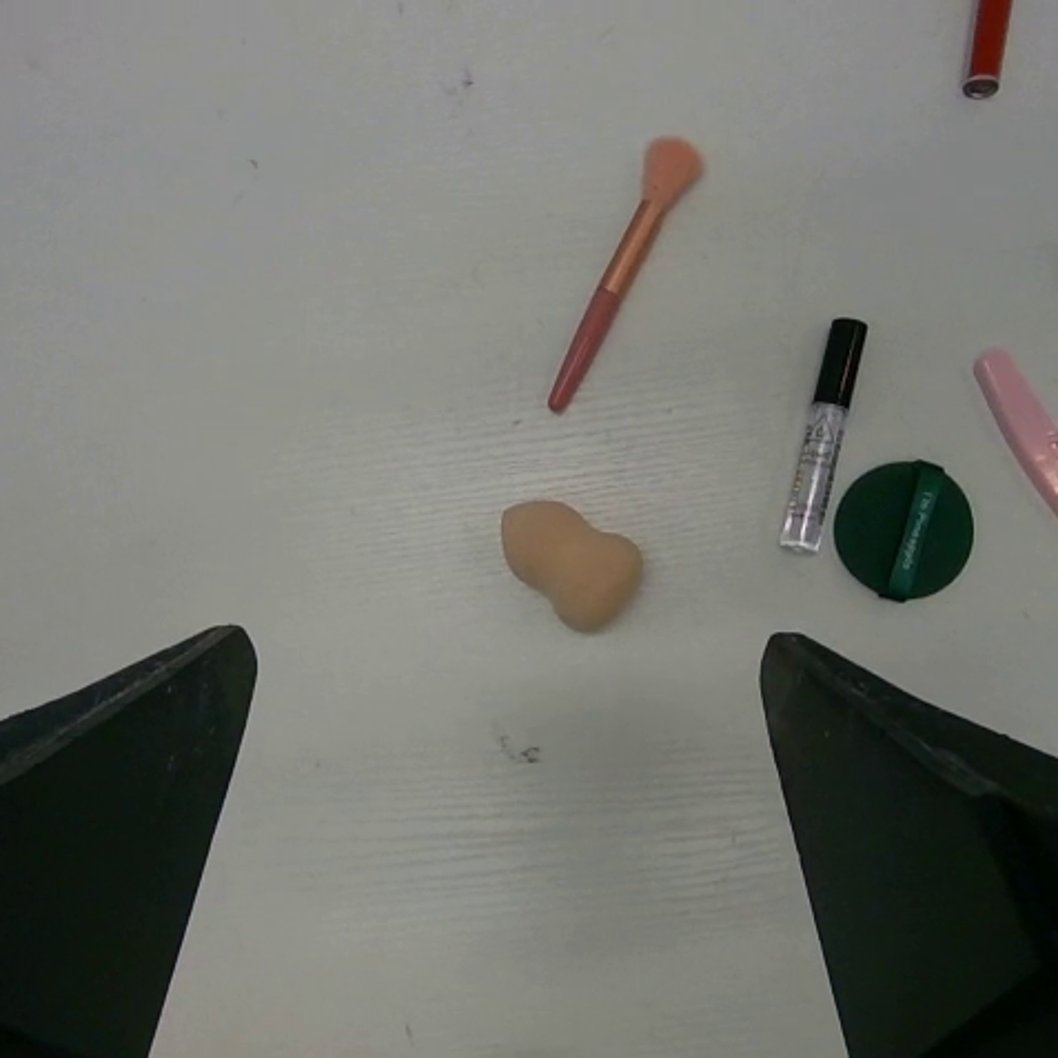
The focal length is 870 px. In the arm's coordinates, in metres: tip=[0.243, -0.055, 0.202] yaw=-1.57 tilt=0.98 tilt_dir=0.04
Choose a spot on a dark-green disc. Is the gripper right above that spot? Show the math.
Dark-green disc: at (903, 529)
Spot straight below the gripper: (554, 637)
Error right in the picture ≈ 0.130 m
Error up in the picture ≈ 0.040 m
Picture right, in the arm's axes = (cos(yaw), sin(yaw)) = (cos(-1.57), sin(-1.57)) = (0.001, -1.000)
Picture up, in the arm's axes = (-sin(yaw), cos(yaw)) = (1.000, 0.001)
Move = error right × picture right + error up × picture up = 0.130 × (0.001, -1.000) + 0.040 × (1.000, 0.001) = (0.040, -0.130) m
Goal = tip + move = (0.243, -0.055) + (0.040, -0.130) = (0.283, -0.185) m
Distance to move = √(0.040² + (-0.130)²) = 0.136 m
Lined up (within 0.02 m)? 0.136 ≥ 0.02, so no
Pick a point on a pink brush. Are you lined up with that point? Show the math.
Pink brush: at (619, 278)
Spot straight below the gripper: (554, 637)
Error right in the picture ≈ 0.026 m
Error up in the picture ≈ 0.139 m
Picture right, in the arm's axes = (cos(yaw), sin(yaw)) = (cos(-1.57), sin(-1.57)) = (0.001, -1.000)
Picture up, in the arm's axes = (-sin(yaw), cos(yaw)) = (1.000, 0.001)
Move = error right × picture right + error up × picture up = 0.026 × (0.001, -1.000) + 0.139 × (1.000, 0.001) = (0.139, -0.026) m
Goal = tip + move = (0.243, -0.055) + (0.139, -0.026) = (0.382, -0.081) m
Distance to move = √(0.139² + (-0.026)²) = 0.141 m
Lined up (within 0.02 m)? 0.141 ≥ 0.02, so no
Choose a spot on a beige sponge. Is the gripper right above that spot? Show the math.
Beige sponge: at (573, 564)
Spot straight below the gripper: (554, 637)
Error right in the picture ≈ 0.008 m
Error up in the picture ≈ 0.026 m
Picture right, in the arm's axes = (cos(yaw), sin(yaw)) = (cos(-1.57), sin(-1.57)) = (0.001, -1.000)
Picture up, in the arm's axes = (-sin(yaw), cos(yaw)) = (1.000, 0.001)
Move = error right × picture right + error up × picture up = 0.008 × (0.001, -1.000) + 0.026 × (1.000, 0.001) = (0.026, -0.008) m
Goal = tip + move = (0.243, -0.055) + (0.026, -0.008) = (0.269, -0.063) m
Distance to move = √(0.026² + (-0.008)²) = 0.027 m
Lined up (within 0.02 m)? 0.027 ≥ 0.02, so no
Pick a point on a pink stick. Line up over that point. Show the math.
Pink stick: at (1039, 440)
Spot straight below the gripper: (554, 637)
Error right in the picture ≈ 0.183 m
Error up in the picture ≈ 0.074 m
Picture right, in the arm's axes = (cos(yaw), sin(yaw)) = (cos(-1.57), sin(-1.57)) = (0.001, -1.000)
Picture up, in the arm's axes = (-sin(yaw), cos(yaw)) = (1.000, 0.001)
Move = error right × picture right + error up × picture up = 0.183 × (0.001, -1.000) + 0.074 × (1.000, 0.001) = (0.074, -0.183) m
Goal = tip + move = (0.243, -0.055) + (0.074, -0.183) = (0.317, -0.238) m
Distance to move = √(0.074² + (-0.183)²) = 0.197 m
Lined up already (within 0.02 m)? 0.197 ≥ 0.02, so no
